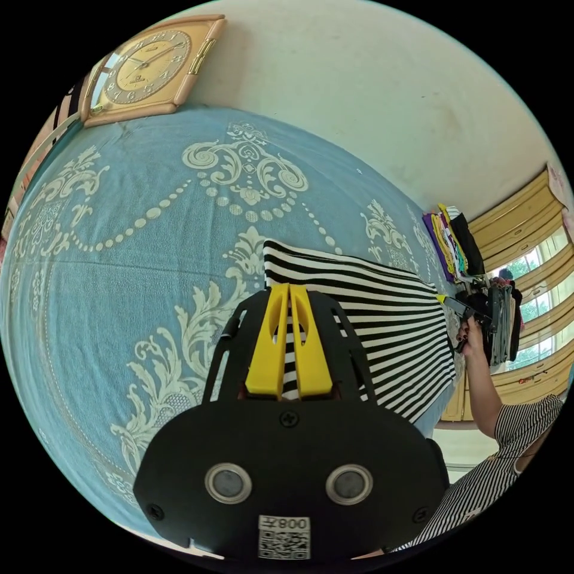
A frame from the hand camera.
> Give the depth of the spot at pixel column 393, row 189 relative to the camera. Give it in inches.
About 25.2 in from the camera.
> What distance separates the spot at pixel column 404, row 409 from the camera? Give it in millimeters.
The camera is 245 mm from the spot at pixel column 404, row 409.
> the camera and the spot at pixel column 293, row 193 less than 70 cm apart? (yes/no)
Yes
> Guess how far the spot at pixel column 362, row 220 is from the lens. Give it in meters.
Roughly 0.374 m from the viewpoint.
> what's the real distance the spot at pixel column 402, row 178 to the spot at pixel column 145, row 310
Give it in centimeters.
roughly 112.2 cm
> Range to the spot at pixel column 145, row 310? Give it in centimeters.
Roughly 14.0 cm from the viewpoint.
